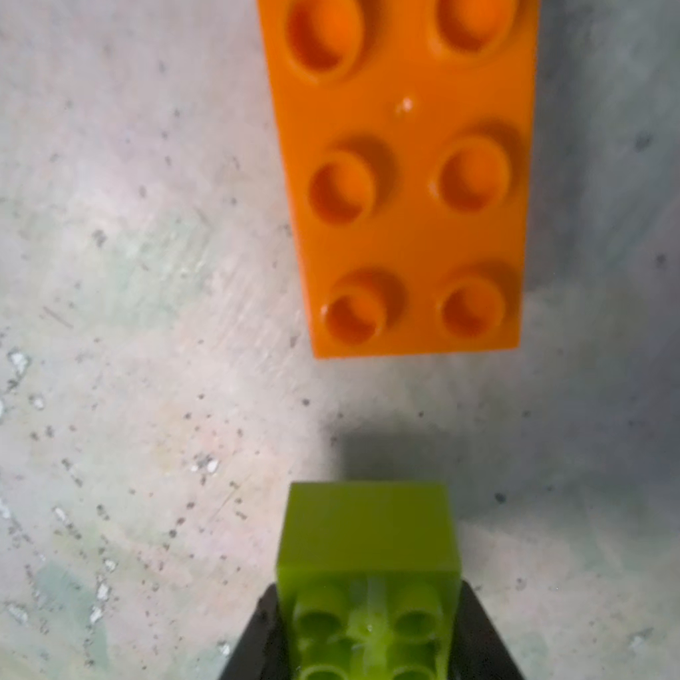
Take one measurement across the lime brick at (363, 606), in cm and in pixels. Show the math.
Real size ≈ 3.1 cm
Opposite edges: (281, 606), (456, 606)
Apparent size = 456 − 281 = 175 px
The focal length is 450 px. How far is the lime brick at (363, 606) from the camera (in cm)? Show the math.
Distance = focal length × real size ÷ apparent size = 450 × 3.1 ÷ 175 = 8.0 cm
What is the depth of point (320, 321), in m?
0.07
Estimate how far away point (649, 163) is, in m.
0.07
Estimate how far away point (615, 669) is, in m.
0.12
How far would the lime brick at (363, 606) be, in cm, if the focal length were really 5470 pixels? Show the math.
Distance = focal length × real size ÷ apparent size = 5470 × 3.1 ÷ 175 = 96.9 cm
